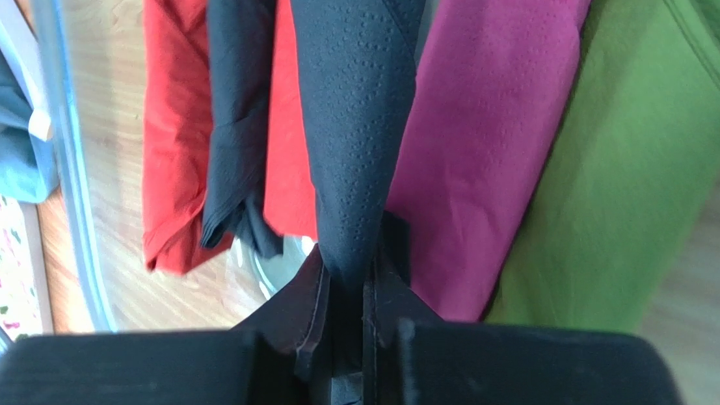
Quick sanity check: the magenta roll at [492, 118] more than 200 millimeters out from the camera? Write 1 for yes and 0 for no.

0

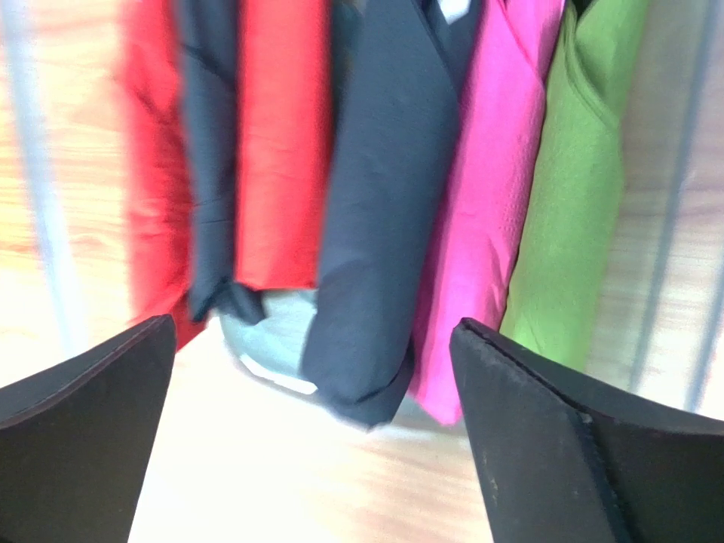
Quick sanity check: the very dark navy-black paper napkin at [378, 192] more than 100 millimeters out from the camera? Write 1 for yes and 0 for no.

1

